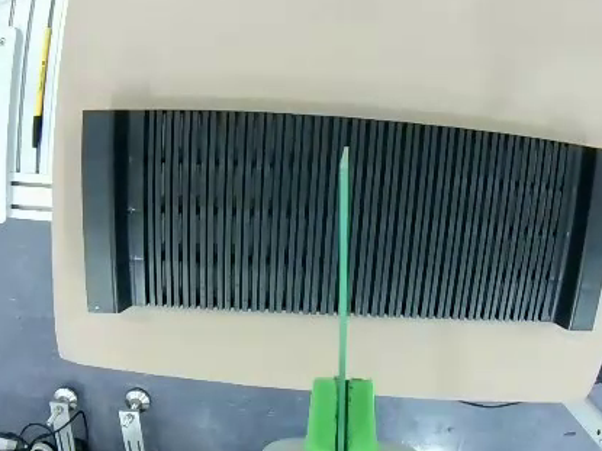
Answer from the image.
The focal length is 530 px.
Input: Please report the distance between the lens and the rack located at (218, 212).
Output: 45.1 cm
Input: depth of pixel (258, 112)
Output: 43.6 cm
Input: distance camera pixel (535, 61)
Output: 44.7 cm
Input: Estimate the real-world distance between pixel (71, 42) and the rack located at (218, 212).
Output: 21.7 cm
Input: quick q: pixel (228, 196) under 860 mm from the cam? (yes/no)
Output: yes
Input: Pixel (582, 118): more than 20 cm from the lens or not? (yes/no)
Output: yes
